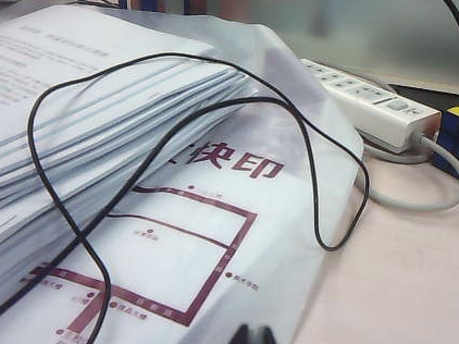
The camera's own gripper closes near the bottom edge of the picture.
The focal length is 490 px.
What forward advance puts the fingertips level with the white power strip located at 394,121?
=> 0.337 m.
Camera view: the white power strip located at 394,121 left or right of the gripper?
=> Right.
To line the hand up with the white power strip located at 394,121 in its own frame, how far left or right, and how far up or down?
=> 0.089 m to the right / 0.127 m down.
